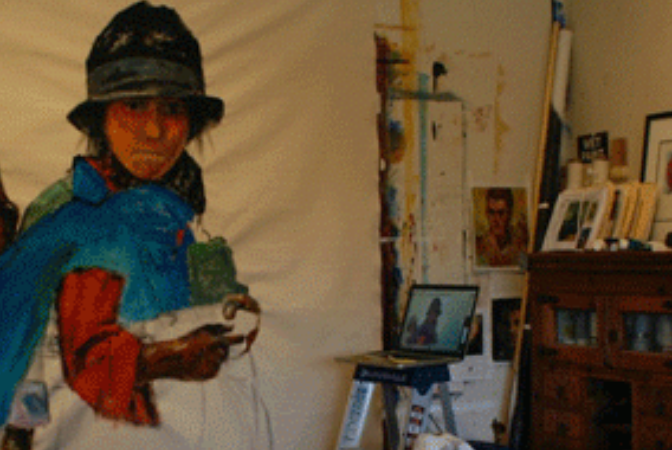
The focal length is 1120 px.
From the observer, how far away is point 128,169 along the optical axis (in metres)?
3.78

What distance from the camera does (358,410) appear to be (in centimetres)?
377

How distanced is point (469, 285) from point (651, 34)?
1102mm

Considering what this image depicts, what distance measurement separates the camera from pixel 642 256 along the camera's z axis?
3604 mm

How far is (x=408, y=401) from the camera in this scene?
412 centimetres

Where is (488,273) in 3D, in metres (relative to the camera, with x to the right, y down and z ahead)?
(0.58, 0.19, 4.37)

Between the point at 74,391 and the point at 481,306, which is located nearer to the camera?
the point at 74,391

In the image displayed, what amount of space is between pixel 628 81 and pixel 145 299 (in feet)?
6.42

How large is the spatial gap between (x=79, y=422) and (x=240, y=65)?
4.43 ft

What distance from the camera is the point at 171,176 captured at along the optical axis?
12.6 ft

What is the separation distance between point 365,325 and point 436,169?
0.66m

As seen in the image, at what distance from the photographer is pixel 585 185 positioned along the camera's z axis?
4.31 metres

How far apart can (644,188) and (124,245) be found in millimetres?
1819

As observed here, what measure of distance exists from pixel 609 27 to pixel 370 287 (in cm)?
134

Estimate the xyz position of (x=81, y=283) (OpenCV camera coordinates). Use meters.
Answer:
(-0.85, 0.19, 3.69)

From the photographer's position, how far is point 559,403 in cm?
395

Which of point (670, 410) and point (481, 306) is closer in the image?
point (670, 410)

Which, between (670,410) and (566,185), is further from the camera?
(566,185)

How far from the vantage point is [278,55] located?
3992mm

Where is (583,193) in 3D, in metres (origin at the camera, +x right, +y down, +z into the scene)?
(0.90, -0.11, 4.23)

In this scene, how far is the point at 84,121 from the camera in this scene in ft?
12.2
